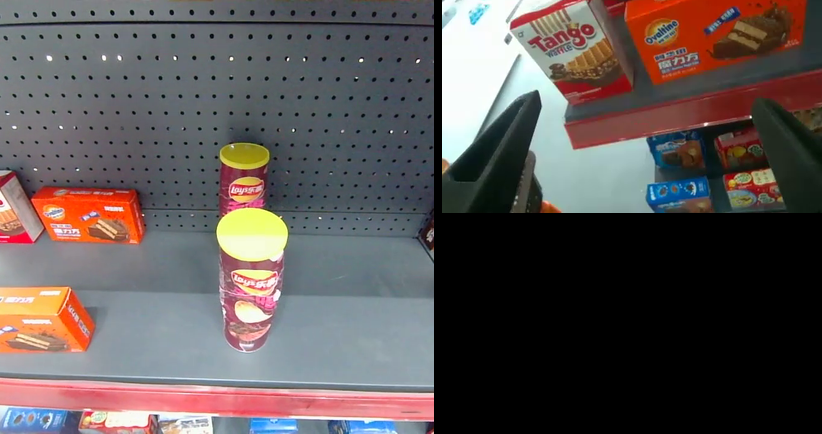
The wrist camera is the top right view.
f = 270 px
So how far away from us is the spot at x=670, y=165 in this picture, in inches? Somewhere near 29.9 inches.
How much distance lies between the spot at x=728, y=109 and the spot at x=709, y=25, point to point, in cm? Around 9.7 centimeters, point to point.
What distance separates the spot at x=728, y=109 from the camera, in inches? It's 12.5 inches away.
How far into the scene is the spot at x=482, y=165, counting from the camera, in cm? The camera is 8.4 centimeters from the spot at x=482, y=165.
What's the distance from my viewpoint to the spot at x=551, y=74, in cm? 35.2 centimeters.
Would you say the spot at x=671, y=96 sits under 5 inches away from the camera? no
